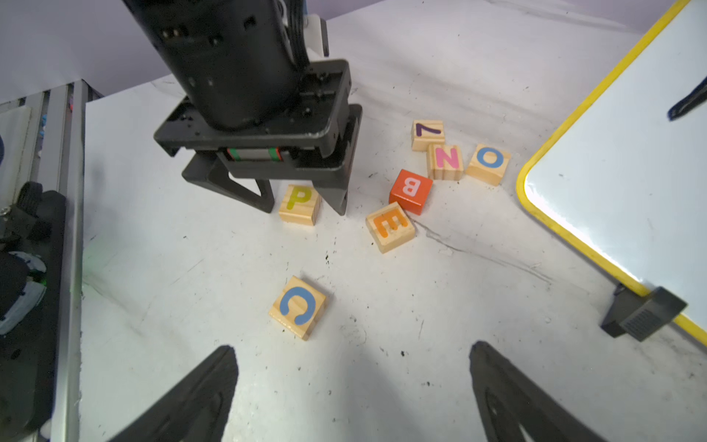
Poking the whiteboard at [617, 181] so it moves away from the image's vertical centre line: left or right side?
left
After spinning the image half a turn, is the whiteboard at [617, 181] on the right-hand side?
no
